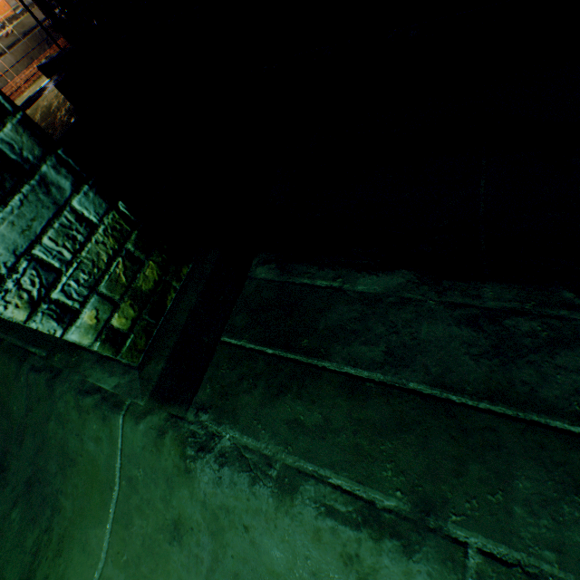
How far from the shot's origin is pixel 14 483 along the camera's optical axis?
5.14ft

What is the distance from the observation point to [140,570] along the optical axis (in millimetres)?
1132

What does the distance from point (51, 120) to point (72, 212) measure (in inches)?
784

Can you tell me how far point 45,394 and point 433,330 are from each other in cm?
185

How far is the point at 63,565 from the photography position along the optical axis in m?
1.29

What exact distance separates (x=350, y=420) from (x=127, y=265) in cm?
86

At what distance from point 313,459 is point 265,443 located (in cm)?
17

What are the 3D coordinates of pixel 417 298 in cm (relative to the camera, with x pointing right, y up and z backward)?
(45, -3, -104)

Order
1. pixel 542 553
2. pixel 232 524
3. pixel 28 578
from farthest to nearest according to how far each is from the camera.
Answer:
1. pixel 28 578
2. pixel 232 524
3. pixel 542 553

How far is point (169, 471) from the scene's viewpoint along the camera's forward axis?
1.09m

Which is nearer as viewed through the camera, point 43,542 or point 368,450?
point 368,450

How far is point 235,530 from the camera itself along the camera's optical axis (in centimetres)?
96

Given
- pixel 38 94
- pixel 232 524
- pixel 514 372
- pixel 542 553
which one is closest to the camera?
pixel 542 553

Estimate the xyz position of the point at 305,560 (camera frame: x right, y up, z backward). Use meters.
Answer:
(0.05, -0.79, -0.85)

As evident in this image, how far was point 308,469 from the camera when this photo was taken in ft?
2.91

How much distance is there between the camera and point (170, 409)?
103 cm

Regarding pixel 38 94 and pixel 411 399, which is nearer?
pixel 411 399

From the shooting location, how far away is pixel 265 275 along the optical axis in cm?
132

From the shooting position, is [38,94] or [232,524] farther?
[38,94]

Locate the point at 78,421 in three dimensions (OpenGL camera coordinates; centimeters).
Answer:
(-99, -62, -136)

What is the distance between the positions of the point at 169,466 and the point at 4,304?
2.58 feet

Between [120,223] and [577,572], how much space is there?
4.68 feet

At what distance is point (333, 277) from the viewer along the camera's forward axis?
1.19m
